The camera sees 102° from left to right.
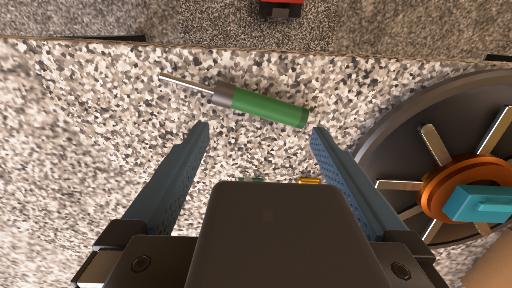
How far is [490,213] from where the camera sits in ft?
0.76

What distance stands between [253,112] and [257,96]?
0.02 meters

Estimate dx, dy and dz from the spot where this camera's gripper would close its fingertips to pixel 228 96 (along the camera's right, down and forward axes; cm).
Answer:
(-3.1, -4.0, 4.4)

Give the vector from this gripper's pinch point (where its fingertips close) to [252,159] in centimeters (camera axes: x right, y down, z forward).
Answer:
(-0.8, 2.9, 11.1)

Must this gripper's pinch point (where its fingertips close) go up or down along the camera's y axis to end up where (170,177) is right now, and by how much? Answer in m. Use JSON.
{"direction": "down", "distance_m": 0.024}

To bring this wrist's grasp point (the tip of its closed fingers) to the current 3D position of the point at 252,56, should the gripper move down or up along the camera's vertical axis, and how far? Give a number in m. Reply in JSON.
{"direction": "up", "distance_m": 0.083}

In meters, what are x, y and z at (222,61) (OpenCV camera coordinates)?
(-0.035, -0.087, 0.221)

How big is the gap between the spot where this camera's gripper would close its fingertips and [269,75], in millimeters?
90

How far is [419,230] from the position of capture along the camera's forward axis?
12.09 inches

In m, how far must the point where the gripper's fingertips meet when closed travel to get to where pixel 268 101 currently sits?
0.07

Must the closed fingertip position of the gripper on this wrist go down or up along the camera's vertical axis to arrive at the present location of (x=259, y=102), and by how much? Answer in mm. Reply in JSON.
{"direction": "up", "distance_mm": 35}

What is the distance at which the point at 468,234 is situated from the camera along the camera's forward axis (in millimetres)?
313

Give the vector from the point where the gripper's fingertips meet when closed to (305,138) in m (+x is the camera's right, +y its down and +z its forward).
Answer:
(0.059, 0.001, 0.095)

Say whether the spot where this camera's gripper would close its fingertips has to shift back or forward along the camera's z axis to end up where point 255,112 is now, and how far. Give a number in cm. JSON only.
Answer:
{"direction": "forward", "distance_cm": 5.5}

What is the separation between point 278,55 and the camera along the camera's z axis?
0.22 meters

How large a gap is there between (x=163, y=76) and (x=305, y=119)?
153 millimetres

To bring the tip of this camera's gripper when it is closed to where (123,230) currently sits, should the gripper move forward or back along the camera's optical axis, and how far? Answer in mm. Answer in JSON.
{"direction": "back", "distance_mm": 98}

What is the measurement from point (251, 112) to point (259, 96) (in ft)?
0.06

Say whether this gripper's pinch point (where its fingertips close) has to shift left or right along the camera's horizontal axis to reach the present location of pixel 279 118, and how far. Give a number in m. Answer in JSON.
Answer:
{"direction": "right", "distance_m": 0.022}

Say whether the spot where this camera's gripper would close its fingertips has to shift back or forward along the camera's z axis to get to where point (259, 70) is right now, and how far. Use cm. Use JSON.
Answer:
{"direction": "forward", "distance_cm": 5.7}
